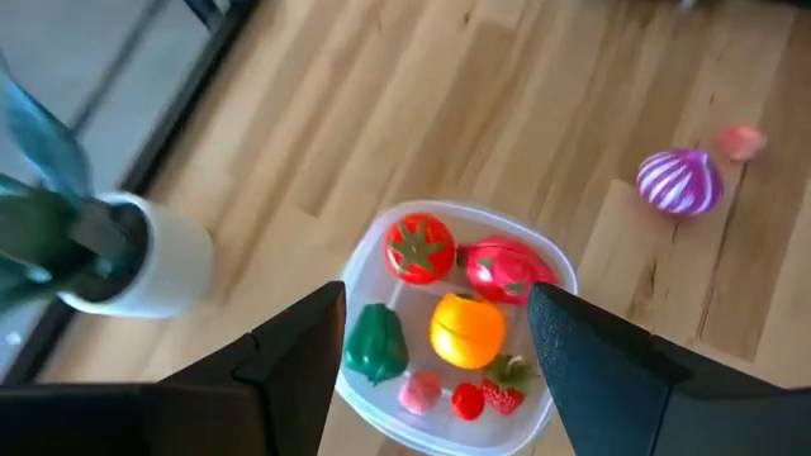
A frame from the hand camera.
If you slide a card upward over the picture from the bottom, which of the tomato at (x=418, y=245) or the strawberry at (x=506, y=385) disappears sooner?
the strawberry
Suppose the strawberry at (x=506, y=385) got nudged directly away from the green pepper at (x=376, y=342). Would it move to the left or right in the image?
right
